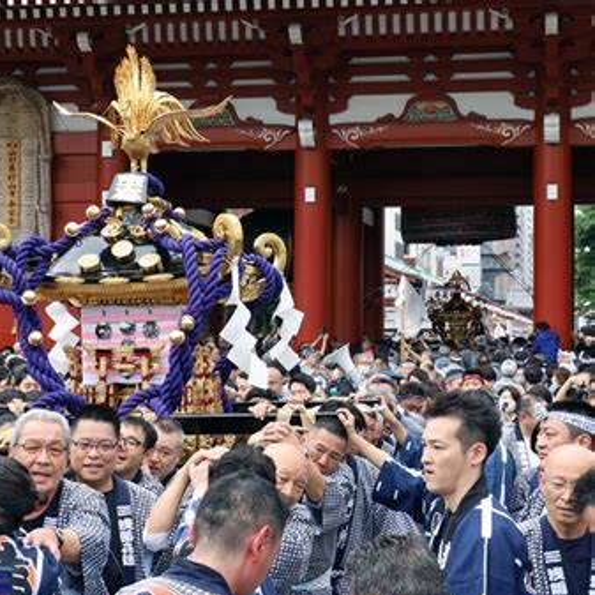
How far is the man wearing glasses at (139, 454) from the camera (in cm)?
638.7
